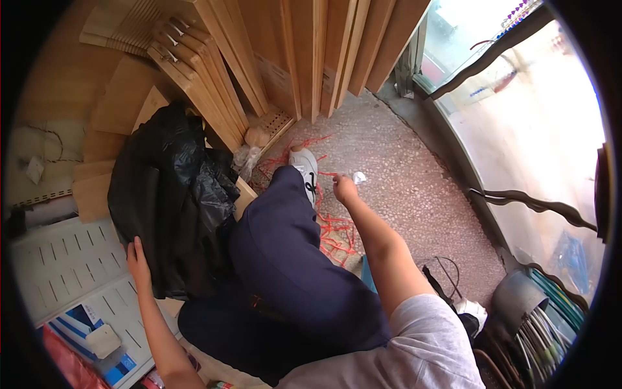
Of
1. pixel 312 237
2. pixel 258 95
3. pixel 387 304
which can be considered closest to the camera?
pixel 387 304

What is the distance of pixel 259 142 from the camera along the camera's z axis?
20.86 inches

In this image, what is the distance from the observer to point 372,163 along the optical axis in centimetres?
68.8

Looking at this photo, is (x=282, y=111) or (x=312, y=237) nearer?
(x=312, y=237)

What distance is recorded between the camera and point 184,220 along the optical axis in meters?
0.316

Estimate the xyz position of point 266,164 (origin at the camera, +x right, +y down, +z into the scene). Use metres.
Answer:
(-0.162, -0.115, 0.773)

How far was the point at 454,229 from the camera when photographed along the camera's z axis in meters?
0.646

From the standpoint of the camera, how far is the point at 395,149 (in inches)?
25.84

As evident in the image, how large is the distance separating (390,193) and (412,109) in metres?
0.326

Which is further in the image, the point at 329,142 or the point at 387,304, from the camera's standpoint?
the point at 329,142

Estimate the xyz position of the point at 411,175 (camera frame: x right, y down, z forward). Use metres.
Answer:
(0.383, -0.065, 0.657)

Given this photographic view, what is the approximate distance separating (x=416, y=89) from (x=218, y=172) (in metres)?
0.697

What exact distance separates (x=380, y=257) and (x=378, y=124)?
1.633 feet

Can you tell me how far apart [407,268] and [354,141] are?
20.09 inches

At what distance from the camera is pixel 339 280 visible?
0.330 metres

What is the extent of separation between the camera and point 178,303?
551mm

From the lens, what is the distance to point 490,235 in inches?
23.18

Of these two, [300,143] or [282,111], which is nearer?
[282,111]

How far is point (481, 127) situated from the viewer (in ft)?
1.292

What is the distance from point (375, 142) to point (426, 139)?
0.200 metres

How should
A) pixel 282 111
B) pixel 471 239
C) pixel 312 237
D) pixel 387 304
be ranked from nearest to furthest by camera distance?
pixel 387 304 < pixel 312 237 < pixel 282 111 < pixel 471 239

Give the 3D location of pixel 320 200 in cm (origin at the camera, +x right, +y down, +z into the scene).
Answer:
(5.0, 2.6, 74.1)

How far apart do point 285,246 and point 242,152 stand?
1.220 feet
